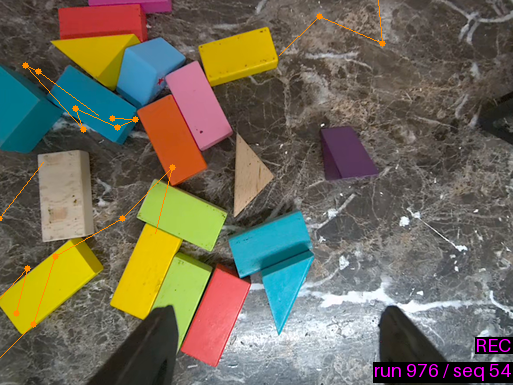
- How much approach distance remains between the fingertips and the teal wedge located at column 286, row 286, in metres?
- Close to 0.09 metres.
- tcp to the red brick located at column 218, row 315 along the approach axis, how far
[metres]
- It's 0.08 metres.
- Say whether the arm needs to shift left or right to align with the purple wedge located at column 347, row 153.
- That's right.
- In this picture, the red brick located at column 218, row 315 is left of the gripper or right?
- Left, that's it.
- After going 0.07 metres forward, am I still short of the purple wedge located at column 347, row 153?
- yes
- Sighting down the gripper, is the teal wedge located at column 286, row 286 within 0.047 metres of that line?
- no
